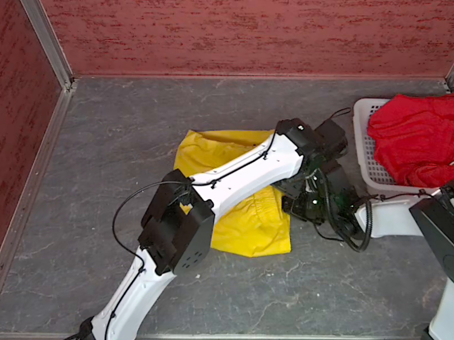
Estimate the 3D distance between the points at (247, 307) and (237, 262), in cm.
9.3
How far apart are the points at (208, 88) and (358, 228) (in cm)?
65.6
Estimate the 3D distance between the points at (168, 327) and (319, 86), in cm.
76.4
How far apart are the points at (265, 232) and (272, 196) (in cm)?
9.0
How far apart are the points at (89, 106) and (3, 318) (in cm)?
56.6
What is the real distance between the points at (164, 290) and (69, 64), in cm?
75.2
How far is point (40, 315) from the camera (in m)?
0.810
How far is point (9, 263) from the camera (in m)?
0.909
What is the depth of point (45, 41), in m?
1.139
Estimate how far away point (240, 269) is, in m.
0.874
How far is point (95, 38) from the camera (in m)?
1.165
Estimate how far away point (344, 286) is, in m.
0.854
